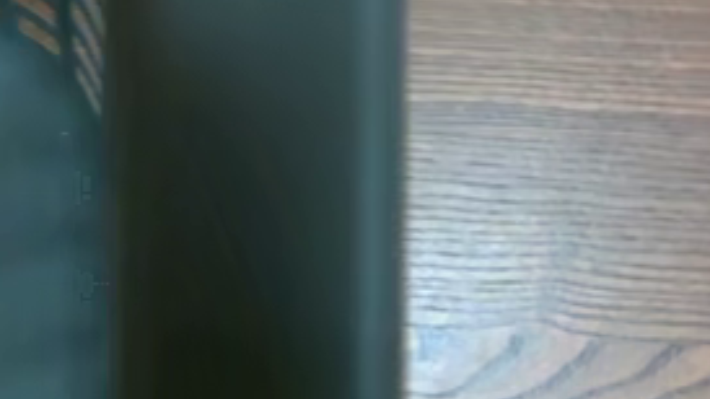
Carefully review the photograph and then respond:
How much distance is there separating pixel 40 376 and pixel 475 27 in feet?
0.69

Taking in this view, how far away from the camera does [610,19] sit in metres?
0.36

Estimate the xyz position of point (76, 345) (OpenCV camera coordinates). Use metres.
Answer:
(-0.095, 0.050, 0.276)

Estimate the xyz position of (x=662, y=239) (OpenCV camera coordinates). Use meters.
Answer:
(0.115, 0.017, 0.350)

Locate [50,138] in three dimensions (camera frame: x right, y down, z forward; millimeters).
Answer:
(-106, -22, 284)

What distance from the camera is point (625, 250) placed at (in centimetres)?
34.7

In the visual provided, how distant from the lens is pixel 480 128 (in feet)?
1.12

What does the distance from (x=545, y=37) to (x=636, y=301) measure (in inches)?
4.23

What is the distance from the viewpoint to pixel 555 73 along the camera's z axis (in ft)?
1.15

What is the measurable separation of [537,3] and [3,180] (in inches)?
8.48

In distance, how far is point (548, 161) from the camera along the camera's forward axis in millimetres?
345

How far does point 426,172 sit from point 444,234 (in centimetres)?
2.5

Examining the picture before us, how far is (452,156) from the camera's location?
33.8cm

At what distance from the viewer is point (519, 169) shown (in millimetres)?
342

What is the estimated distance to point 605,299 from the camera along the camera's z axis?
342mm

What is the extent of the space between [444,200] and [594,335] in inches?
3.01

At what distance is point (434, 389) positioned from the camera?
0.32 meters
